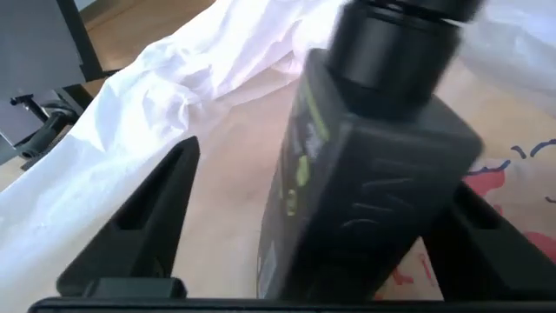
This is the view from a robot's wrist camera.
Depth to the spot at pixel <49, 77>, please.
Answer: Around 29.4 centimetres.
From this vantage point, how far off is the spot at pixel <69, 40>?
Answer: Around 24.0 centimetres.
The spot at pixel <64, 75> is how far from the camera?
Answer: Around 27.0 centimetres.
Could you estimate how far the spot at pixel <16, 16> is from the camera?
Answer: Around 28.0 centimetres.
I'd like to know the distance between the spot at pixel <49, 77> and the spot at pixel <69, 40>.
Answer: Around 8.3 centimetres.
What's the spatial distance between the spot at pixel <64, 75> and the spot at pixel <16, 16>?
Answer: Around 8.4 centimetres.
